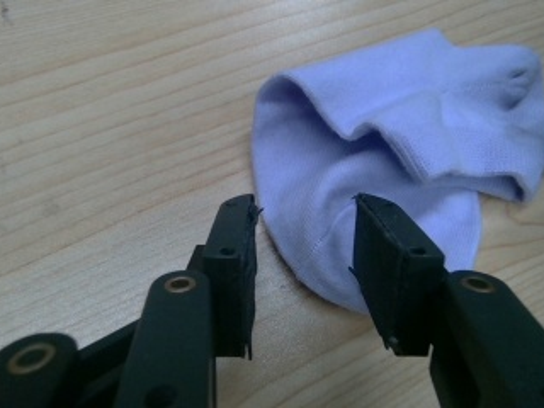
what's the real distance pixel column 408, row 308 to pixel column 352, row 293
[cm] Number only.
3.4
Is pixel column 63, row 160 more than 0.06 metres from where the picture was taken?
yes
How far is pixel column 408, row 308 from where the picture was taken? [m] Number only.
0.073
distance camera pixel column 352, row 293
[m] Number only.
0.106
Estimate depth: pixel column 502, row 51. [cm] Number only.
15.2
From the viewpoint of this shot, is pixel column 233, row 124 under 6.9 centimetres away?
no
